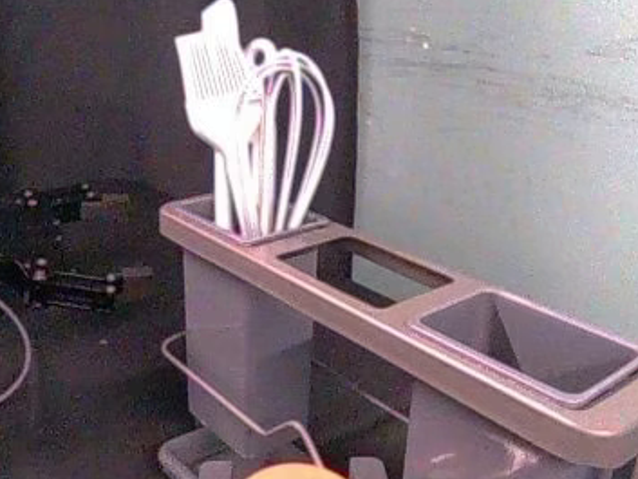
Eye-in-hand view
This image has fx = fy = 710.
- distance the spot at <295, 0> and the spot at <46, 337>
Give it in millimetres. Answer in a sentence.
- distance from the spot at <295, 0> to the spot at <46, 337> is roughly 593 millimetres
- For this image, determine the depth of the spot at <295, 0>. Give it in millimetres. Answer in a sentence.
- In camera coordinates, the spot at <295, 0> has a depth of 943 millimetres.
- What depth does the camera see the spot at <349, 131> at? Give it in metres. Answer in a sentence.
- Along the camera's viewing axis, the spot at <349, 131> is 1.013 metres out.
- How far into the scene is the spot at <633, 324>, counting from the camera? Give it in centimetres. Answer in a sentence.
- In this image, the depth of the spot at <633, 324> is roughly 81.3 centimetres.
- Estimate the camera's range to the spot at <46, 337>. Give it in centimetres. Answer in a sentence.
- The depth of the spot at <46, 337> is 53.9 centimetres.
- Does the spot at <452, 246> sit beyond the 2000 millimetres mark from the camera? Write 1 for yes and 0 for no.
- 0
